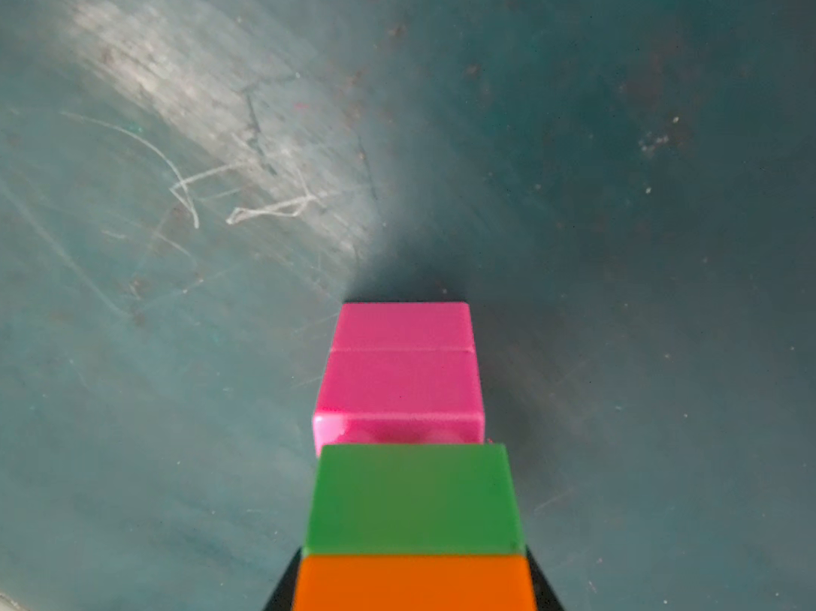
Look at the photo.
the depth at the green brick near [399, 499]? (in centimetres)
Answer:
8
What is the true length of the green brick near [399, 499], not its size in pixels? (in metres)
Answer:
0.03
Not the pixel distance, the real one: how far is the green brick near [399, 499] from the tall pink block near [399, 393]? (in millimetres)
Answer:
21
